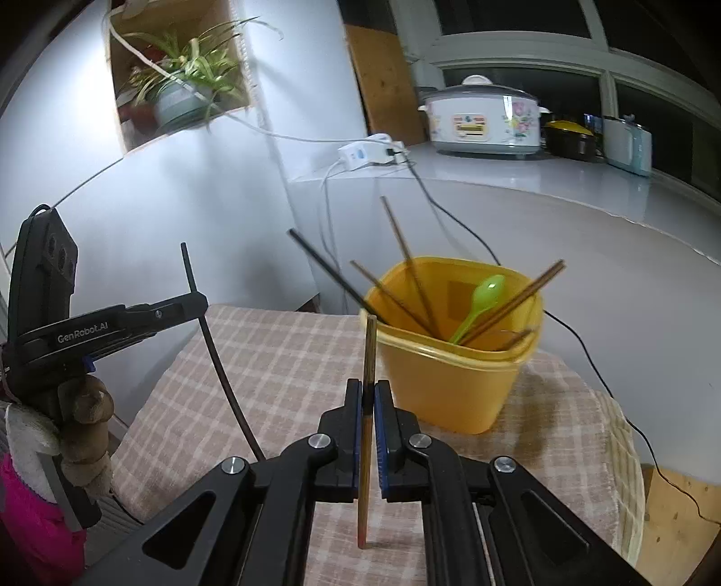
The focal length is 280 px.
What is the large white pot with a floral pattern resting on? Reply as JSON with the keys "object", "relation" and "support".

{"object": "white pot", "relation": "on", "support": "windowsill"}

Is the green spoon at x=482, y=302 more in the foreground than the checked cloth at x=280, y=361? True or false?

True.

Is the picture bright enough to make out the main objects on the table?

Yes, the indoor lighting is bright enough to see the main objects, though the windows are dark.

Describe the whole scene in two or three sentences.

A table covered with a checked cloth holds a yellow container with several sticks and a green spoon in it. Black gripper jaws in the foreground hold a brown stick upright, while a gloved hand at the left works another gripper holding a dark stick. Behind the table are a windowsill with a white cooking pot and a potted plant in a wall opening.

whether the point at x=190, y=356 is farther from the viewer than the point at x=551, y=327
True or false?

True.

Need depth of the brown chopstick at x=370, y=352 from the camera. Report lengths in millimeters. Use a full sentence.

The brown chopstick at x=370, y=352 is at a depth of 127 millimeters.

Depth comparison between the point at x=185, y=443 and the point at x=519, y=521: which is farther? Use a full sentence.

Of the point at x=185, y=443 and the point at x=519, y=521, the one farther from the camera is the point at x=185, y=443.

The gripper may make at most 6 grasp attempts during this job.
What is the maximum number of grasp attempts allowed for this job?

6 grasp attempts

